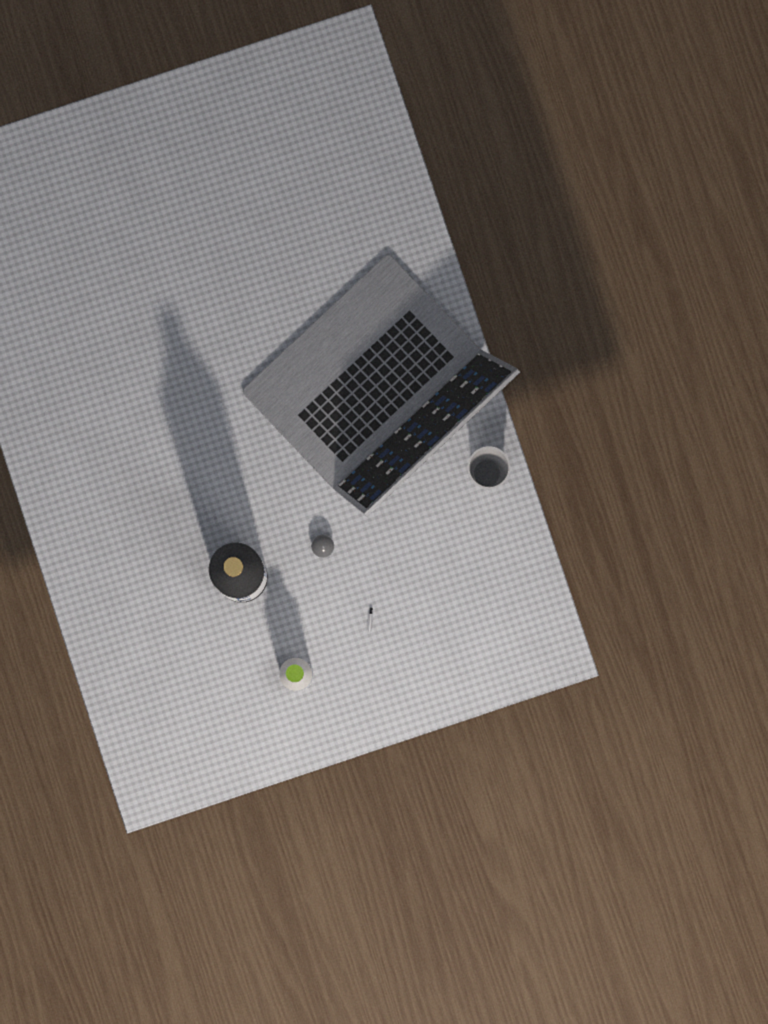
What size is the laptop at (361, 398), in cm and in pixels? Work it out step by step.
True size ≈ 34.6 cm
Edges: (301, 455), (448, 317)
Size in pixels = √((448 − 301)² + (455 − 317)²) = 202 px
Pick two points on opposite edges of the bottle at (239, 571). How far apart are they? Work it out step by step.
True size ≈ 8.4 cm
Edges: (220, 591), (256, 554)
Size in pixels = √((256 − 220)² + (591 − 554)²) = 52 px
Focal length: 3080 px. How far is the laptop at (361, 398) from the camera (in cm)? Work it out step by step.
Depth = focal length × true size ÷ size in pixels = 3080 × 34.6 ÷ 202 = 527.6 cm
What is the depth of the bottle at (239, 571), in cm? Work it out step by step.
Depth = focal length × true size ÷ size in pixels = 3080 × 8.4 ÷ 52 = 497.5 cm
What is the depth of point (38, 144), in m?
5.32
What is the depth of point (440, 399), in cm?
522.3
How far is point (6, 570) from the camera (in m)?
5.94
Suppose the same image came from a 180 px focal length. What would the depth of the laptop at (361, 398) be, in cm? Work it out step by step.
Depth = focal length × true size ÷ size in pixels = 180 × 34.6 ÷ 202 = 30.8 cm
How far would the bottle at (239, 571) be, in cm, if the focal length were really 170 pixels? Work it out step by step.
Depth = focal length × true size ÷ size in pixels = 170 × 8.4 ÷ 52 = 27.5 cm
